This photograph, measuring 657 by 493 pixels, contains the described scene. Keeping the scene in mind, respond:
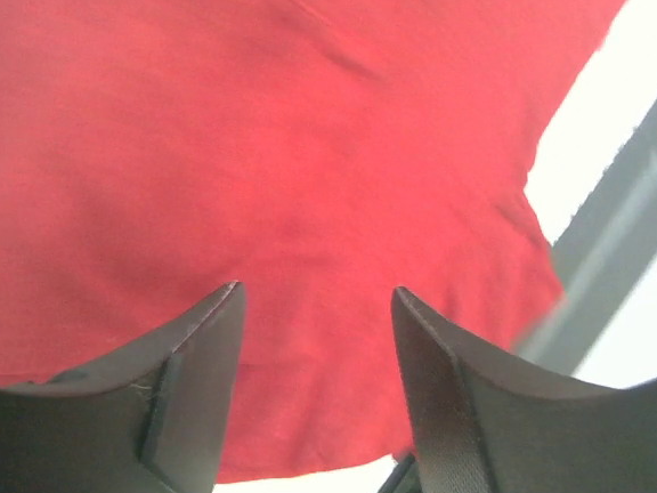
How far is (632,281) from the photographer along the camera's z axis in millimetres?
375

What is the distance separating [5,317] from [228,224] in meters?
0.106

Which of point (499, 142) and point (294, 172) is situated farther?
point (499, 142)

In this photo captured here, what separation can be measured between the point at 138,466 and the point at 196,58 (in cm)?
16.9

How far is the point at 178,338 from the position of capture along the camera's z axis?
0.095 m

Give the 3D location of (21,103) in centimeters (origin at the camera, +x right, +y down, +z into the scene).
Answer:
(-12.0, -5.6, 16.9)

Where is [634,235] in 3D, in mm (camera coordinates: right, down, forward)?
(243, -9, 356)

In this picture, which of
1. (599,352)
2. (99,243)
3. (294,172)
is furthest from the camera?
(599,352)

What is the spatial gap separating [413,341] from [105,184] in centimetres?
15.0

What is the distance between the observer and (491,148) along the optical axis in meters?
0.269

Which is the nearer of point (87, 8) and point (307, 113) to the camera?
point (87, 8)

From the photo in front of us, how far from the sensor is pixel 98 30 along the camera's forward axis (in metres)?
0.171

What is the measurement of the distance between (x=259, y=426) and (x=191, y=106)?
7.34 inches

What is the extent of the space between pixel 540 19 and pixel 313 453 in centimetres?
29.8

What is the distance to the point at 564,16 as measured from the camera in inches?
10.17

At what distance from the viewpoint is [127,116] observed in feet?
0.609

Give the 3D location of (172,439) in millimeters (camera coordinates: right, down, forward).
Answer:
(-29, 35, 81)

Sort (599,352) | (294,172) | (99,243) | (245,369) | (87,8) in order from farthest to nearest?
(599,352), (245,369), (294,172), (99,243), (87,8)

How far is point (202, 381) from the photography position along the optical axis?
0.329 ft

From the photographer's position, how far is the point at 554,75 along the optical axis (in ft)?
0.886

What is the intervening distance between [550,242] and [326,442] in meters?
0.207

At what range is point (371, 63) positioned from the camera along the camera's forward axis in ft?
0.724

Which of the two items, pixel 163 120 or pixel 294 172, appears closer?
pixel 163 120
